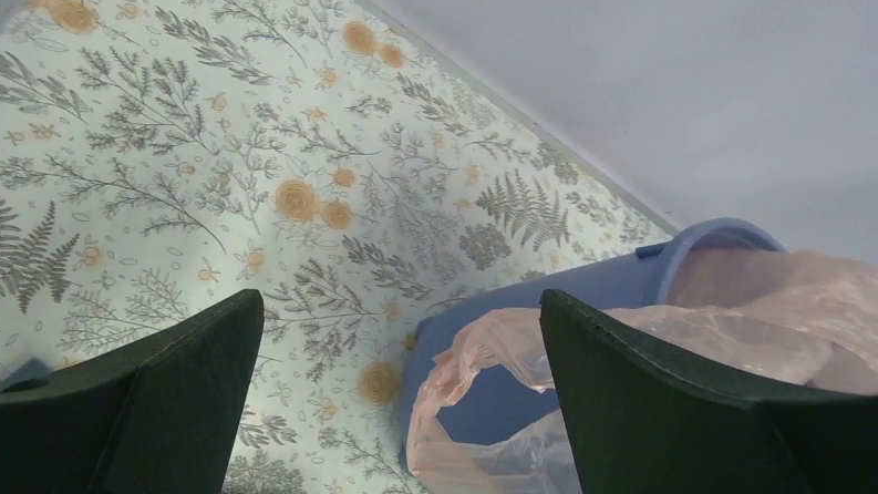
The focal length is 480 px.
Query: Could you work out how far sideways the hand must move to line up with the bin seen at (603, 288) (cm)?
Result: 11.3 right
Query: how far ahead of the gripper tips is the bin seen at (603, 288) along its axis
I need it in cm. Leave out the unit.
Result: 7.0
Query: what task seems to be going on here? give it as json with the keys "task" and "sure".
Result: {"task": "handling a bin and its plastic liner bag", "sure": false}
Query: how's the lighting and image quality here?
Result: the lighting is soft and a bit dull, and the picture is a little soft but clear enough to make things out.
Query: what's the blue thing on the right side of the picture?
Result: it looks like a blue plastic bin with a thin pinkish plastic bag in it.
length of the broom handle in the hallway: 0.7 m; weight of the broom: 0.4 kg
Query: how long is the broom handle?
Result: 0.7 m
